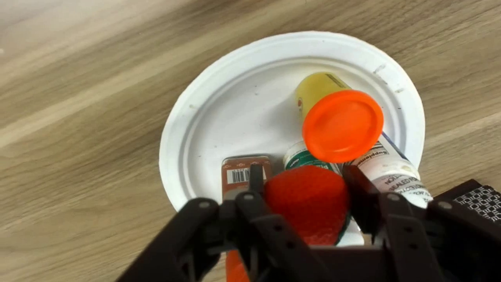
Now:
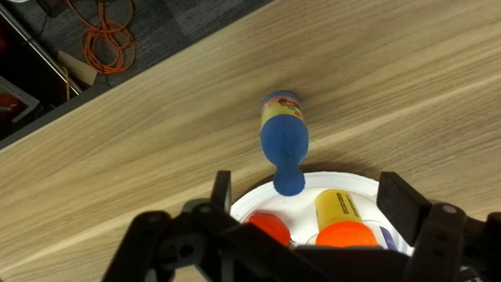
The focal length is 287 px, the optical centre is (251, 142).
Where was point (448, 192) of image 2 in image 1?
[454, 79]
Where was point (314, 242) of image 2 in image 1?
[292, 154]
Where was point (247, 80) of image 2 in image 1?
out of view
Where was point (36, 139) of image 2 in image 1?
out of view
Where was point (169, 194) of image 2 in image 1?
[90, 82]
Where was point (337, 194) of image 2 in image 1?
[327, 75]
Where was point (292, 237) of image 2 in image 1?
[264, 150]
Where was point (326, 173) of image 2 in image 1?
[315, 33]
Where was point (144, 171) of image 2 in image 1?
[47, 40]
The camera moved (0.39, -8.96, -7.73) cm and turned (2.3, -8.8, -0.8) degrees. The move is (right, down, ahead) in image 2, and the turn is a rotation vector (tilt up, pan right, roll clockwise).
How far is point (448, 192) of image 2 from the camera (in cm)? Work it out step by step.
Match in image 1: (454, 79)
Lens distortion: small
Without the rotation = (454, 79) rotated by (-2.3, 8.8, 0.8) degrees = (528, 87)
Disparity in y = 87 - 192 = -105 px
Pixels from centre = 87 - 142 = -55 px
Depth = (focal length * move down - pixels from centre * move ahead) / disparity = (287 * (-8.96) - (-55) * (-7.73)) / (-105) = (-2571.52 - 425.15) / (-105) = -2996.67 / (-105) = 28.5 cm
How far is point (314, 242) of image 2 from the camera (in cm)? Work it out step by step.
Match in image 1: (292, 154)
Lens distortion: small
Without the rotation = (292, 154) rotated by (-2.3, 8.8, 0.8) degrees = (338, 167)
Disparity in y = 167 - 242 = -75 px
Pixels from centre = 167 - 142 = 25 px
Depth = (focal length * move down - pixels from centre * move ahead) / disparity = (287 * (-8.96) - 25 * (-7.73)) / (-75) = (-2571.52 - (-193.25)) / (-75) = -2378.27 / (-75) = 31.7 cm
